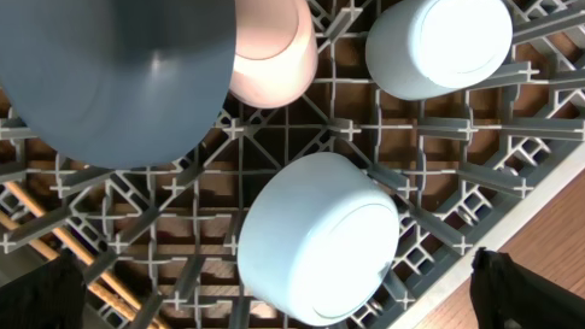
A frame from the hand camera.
* **the light-blue bowl seen at column 317, row 239 distance from pixel column 381, row 134:** 148 millimeters
* **camera range to the light-blue bowl seen at column 317, row 239:** 229 millimeters
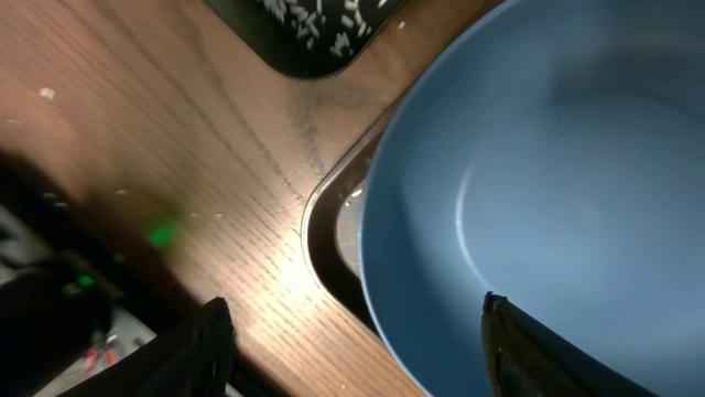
* **the large dark-blue bowl seen at column 551, row 210 distance from pixel column 181, row 60:** 211 millimeters
* **camera range to the large dark-blue bowl seen at column 551, row 210:** 176 millimeters
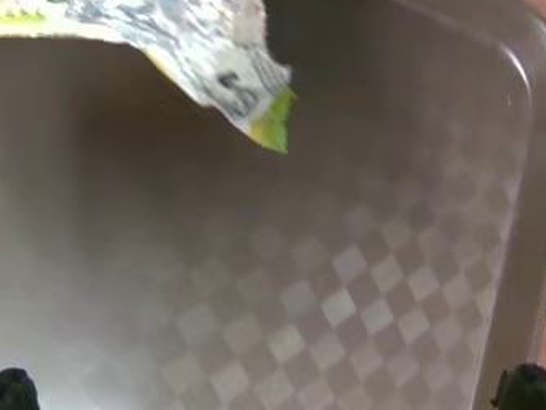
* **pixel column 384, row 191 distance from the brown tray seen at column 395, row 239:** 20 millimeters
* **camera range to pixel column 282, row 208:** 203 millimeters
